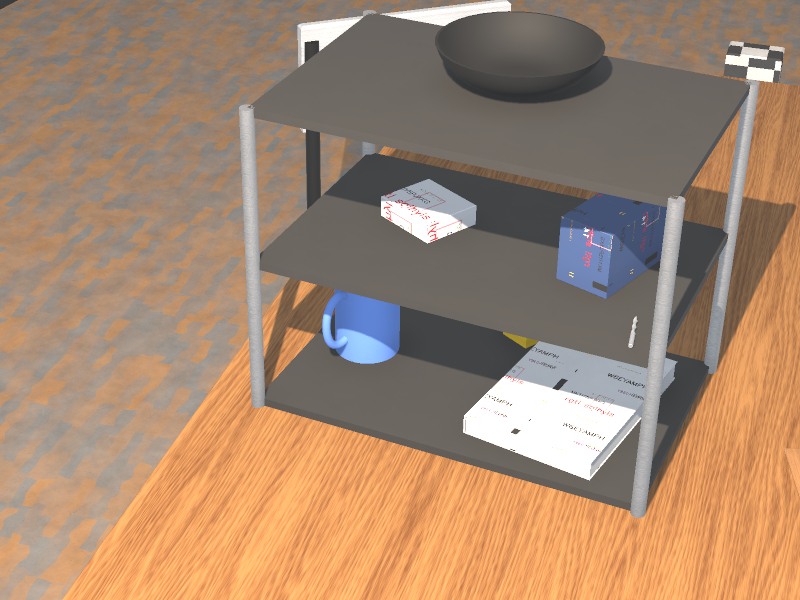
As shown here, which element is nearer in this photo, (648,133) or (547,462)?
(648,133)

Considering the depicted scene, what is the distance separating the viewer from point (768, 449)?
177.3 centimetres

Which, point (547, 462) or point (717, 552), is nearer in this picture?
point (717, 552)

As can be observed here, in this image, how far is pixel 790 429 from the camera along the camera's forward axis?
1806 mm

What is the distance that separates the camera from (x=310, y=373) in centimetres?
187.0

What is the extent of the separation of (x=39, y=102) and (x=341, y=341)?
2922mm

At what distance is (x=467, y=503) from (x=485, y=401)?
148 millimetres

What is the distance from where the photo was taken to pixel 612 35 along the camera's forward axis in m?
5.060

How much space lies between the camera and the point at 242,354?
192.1 cm

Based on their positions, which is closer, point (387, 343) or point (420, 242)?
point (420, 242)

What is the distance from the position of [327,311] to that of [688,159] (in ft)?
1.629

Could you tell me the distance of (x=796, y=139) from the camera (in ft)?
8.087

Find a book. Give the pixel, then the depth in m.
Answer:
(563,407), 1.777 m

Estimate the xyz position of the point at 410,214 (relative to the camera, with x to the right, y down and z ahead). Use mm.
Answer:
(12, -98, 1773)

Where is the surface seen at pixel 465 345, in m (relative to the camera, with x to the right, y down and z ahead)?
(0.081, 0.057, 1.927)

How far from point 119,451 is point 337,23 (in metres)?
0.975

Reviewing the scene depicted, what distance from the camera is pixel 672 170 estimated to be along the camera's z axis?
4.994 ft

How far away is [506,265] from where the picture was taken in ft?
5.669
